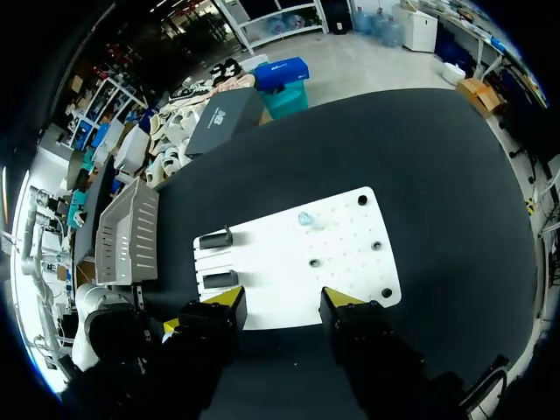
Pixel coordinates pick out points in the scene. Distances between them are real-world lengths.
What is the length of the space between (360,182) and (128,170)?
1732 mm

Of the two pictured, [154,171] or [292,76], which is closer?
[154,171]

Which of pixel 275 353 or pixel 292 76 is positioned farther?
pixel 292 76

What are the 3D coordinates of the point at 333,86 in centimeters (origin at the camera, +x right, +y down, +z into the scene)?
(43.5, -116.7, 126.0)

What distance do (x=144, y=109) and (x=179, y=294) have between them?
3489mm

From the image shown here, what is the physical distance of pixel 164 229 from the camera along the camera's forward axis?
1.153 feet

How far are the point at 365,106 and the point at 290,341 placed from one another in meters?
0.405

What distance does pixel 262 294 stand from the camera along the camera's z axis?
238 millimetres

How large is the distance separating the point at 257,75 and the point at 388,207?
115.9 cm

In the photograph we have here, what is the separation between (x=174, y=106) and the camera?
0.759 metres

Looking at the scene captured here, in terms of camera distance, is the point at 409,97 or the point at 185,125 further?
the point at 185,125

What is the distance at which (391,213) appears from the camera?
0.709 feet

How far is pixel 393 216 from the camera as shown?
0.215m

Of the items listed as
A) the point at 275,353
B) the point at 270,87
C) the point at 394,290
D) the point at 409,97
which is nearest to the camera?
the point at 394,290

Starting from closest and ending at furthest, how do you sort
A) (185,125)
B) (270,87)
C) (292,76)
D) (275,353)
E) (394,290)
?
1. (394,290)
2. (275,353)
3. (185,125)
4. (292,76)
5. (270,87)

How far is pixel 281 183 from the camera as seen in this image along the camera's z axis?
0.280m

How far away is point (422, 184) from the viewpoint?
0.684ft

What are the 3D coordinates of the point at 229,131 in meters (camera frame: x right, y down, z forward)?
(-0.180, -0.293, 0.546)

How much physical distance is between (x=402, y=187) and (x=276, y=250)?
198 millimetres

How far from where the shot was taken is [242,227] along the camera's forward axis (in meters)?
0.273

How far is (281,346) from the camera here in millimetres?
218

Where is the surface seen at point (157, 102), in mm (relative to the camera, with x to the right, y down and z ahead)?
(-2259, -2088, 2209)

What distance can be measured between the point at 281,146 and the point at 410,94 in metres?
0.299
